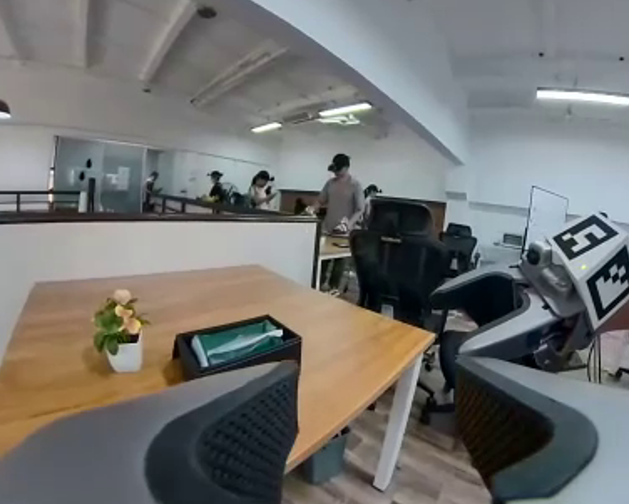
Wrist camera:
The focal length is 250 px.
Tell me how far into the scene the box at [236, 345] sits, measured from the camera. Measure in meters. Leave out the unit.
0.45
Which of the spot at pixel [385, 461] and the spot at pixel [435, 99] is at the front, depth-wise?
spot at pixel [385, 461]
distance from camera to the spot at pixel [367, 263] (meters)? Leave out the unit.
1.31
